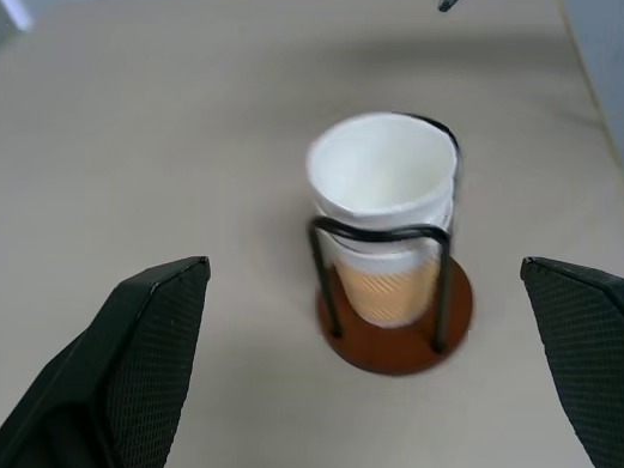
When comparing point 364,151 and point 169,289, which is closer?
point 169,289

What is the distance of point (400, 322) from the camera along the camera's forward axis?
300 mm

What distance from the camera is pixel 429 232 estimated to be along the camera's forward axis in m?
0.23

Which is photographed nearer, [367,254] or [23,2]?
[367,254]

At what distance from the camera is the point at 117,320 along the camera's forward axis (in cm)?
6.9

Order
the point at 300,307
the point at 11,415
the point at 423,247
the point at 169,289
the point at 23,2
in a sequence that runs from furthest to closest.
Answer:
1. the point at 23,2
2. the point at 300,307
3. the point at 423,247
4. the point at 169,289
5. the point at 11,415

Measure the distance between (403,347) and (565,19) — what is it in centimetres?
43.4

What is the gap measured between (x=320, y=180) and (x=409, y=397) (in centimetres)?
14.3

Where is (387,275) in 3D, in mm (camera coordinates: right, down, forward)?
(40, 22, 253)

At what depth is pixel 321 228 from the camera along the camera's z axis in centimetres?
24.0

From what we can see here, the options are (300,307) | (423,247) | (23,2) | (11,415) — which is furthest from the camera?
(23,2)

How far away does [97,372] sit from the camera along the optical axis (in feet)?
0.20

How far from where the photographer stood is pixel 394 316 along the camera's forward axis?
11.49 inches

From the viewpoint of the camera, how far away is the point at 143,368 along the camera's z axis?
0.07m

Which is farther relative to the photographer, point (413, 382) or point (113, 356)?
point (413, 382)

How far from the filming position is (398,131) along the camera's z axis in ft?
0.83

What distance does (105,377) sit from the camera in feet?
0.20

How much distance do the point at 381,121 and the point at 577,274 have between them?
0.18 meters

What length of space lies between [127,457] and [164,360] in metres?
0.02

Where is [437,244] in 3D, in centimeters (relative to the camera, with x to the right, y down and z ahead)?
(6.5, 0.6, 24.6)

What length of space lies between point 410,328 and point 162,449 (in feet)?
0.80

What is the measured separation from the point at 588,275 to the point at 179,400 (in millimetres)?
76

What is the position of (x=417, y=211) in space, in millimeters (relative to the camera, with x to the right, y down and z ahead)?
(49, -10, 218)
